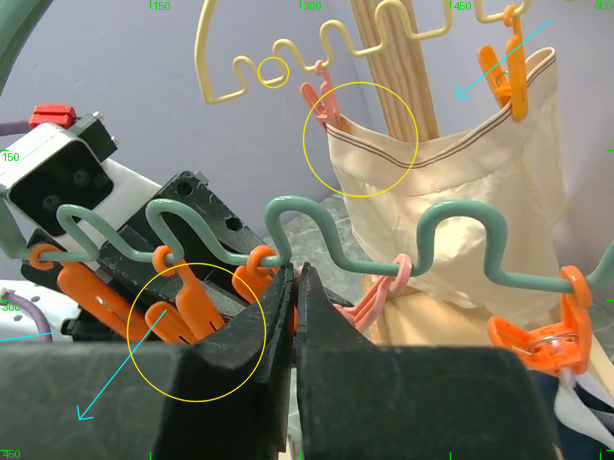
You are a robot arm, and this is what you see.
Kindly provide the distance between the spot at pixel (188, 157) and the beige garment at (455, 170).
Straight line: 507 mm.
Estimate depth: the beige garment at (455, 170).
The beige garment at (455, 170) sits about 341 mm away.
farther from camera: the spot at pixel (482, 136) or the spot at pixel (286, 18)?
The spot at pixel (286, 18), by depth.
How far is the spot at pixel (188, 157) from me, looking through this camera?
The depth is 704 mm.
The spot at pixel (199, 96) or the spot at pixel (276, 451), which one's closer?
The closer one is the spot at pixel (276, 451).
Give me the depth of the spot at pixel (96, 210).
Its depth is about 200 mm.
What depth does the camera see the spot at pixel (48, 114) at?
Depth: 192 mm.
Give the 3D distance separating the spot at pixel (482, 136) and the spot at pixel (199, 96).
About 507 mm.
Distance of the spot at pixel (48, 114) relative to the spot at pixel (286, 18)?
Straight line: 558 mm.
